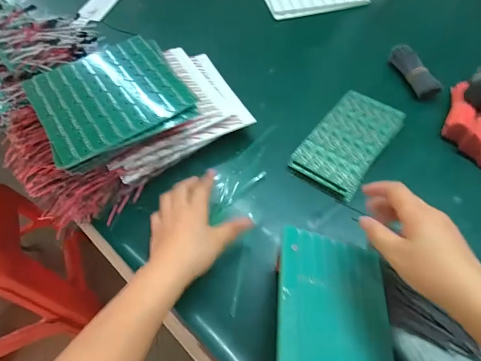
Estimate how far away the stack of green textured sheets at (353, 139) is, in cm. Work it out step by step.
Edge pixels: (377, 100), (318, 183)
True size ≈ 16.3 cm
Apparent size = √((377 - 318)² + (183 - 100)²) = 102 px
Focal length ≈ 340 px
Depth = focal length · true size / apparent size = 340 · 16.3 / 102 = 54.3 cm
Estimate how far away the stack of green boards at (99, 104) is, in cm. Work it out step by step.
Edge pixels: (52, 156), (194, 94)
True size ≈ 23.1 cm
Apparent size = √((194 - 52)² + (156 - 94)²) = 155 px
Depth = focal length · true size / apparent size = 340 · 23.1 / 155 = 50.7 cm
